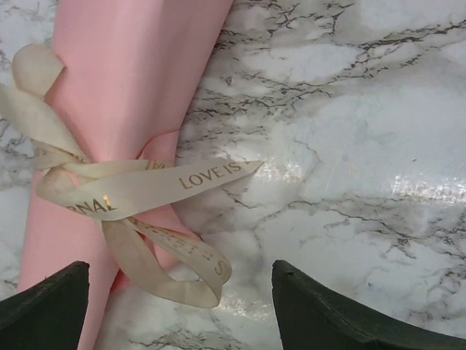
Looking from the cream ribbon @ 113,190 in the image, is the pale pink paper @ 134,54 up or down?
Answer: up
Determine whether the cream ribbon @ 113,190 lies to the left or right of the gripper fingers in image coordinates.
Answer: left
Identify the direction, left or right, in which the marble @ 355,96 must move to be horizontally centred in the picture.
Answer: left
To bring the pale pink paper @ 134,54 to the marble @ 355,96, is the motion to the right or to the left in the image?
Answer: right
